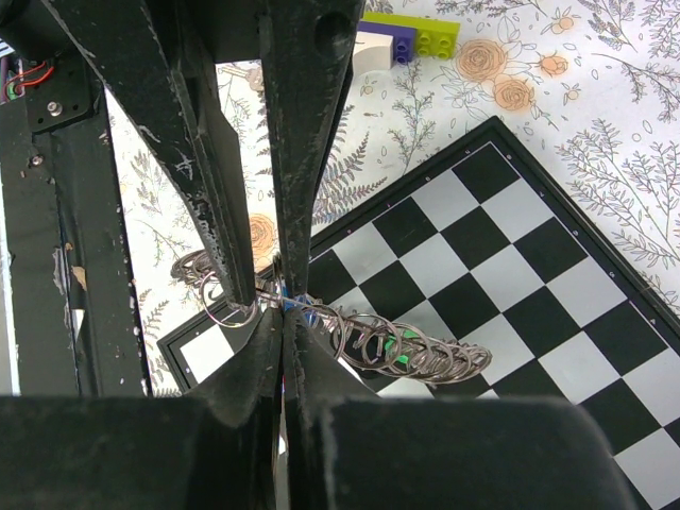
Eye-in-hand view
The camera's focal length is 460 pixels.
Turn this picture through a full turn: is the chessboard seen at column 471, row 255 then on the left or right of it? right
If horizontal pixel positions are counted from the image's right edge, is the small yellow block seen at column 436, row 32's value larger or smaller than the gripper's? smaller
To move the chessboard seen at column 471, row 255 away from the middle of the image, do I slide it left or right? right
